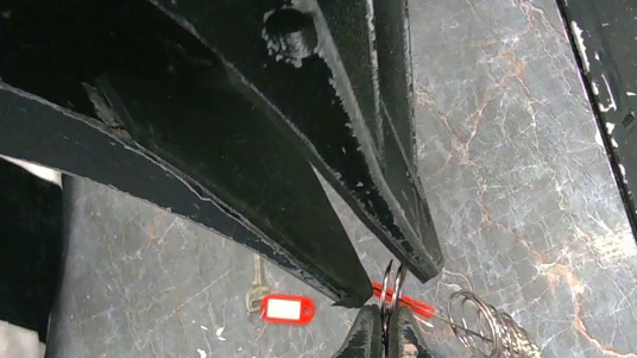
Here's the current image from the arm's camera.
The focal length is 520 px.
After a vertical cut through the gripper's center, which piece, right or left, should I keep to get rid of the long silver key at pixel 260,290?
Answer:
Right
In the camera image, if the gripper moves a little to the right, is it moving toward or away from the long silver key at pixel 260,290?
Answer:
Away from
